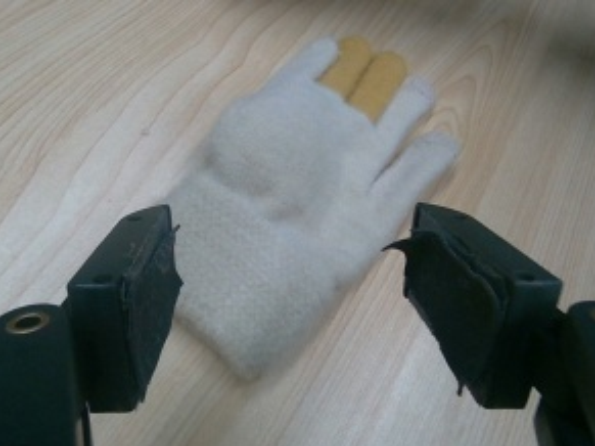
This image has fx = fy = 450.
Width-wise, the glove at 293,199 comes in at 3.5 inches.
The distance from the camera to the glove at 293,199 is 7.3 inches.
